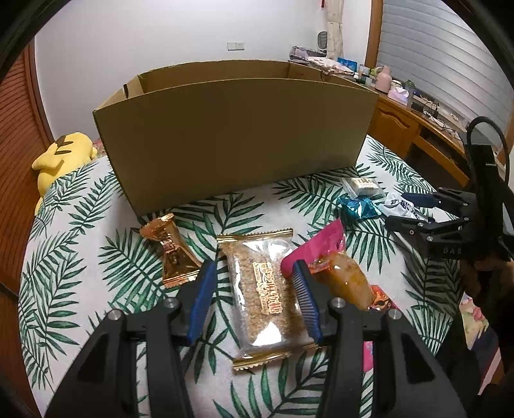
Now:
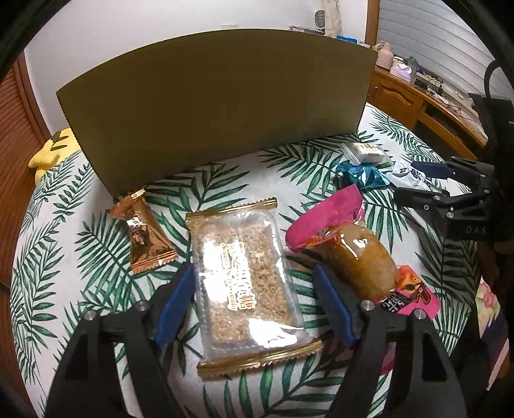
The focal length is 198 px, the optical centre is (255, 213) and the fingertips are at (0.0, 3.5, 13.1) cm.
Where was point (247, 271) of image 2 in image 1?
[274, 285]
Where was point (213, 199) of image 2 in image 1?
[234, 225]
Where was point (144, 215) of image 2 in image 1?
[175, 237]
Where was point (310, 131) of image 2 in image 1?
[315, 166]
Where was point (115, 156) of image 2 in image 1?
[146, 181]
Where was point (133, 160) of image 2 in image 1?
[162, 186]
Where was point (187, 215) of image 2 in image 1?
[220, 238]
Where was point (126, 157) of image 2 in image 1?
[156, 183]
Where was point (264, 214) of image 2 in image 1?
[285, 241]
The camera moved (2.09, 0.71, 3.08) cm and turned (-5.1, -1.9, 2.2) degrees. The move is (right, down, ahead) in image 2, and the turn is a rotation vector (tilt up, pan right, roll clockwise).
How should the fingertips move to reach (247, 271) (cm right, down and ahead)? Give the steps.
Match in image 1: (274, 285)
Lens distortion: small
With the camera's turn undone = (274, 285) rotated by (5.1, 1.9, -2.2) degrees = (282, 265)
Shift in x = 282 - 247 = 35 px
Pixels from centre = 282 - 255 = 27 px
Depth = (focal length × move right - pixels from centre × move ahead) / shift = (198 × 2.09 - 27 × 3.08) / 35 = (413.82 - 83.16) / 35 = 330.66 / 35 = 9.4 cm
Right of the camera = (x - centre x) × depth / focal length = (247 - 255) × 9.4 / 198 = -0.4 cm
Down from the camera = (y - centre y) × depth / focal length = (271 - 213) × 9.4 / 198 = 2.8 cm
From the fingertips = (right, down, depth) - fingertips = (-0.4, 2.8, 9.4) - (0.0, 3.5, 13.1) = (-0.4, -0.7, -3.7) cm
Between the fingers? maybe
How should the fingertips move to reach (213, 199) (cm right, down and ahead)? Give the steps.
Match in image 1: (234, 225)
Lens distortion: small
With the camera's turn undone = (234, 225) rotated by (5.1, 1.9, -2.2) degrees = (241, 208)
Shift in x = 241 - 213 = 28 px
Pixels from centre = 241 - 255 = -14 px
Depth = (focal length × move right - pixels from centre × move ahead) / shift = (198 × 2.09 - (-14) × 3.08) / 28 = (413.82 - (-43.12)) / 28 = 456.94 / 28 = 16.3 cm
Right of the camera = (x - centre x) × depth / focal length = (213 - 255) × 16.3 / 198 = -3.5 cm
Down from the camera = (y - centre y) × depth / focal length = (199 - 213) × 16.3 / 198 = -1.2 cm
From the fingertips = (right, down, depth) - fingertips = (-3.5, -1.2, 16.3) - (0.0, 3.5, 13.1) = (-3.5, -4.7, 3.2) cm
Between the fingers? no
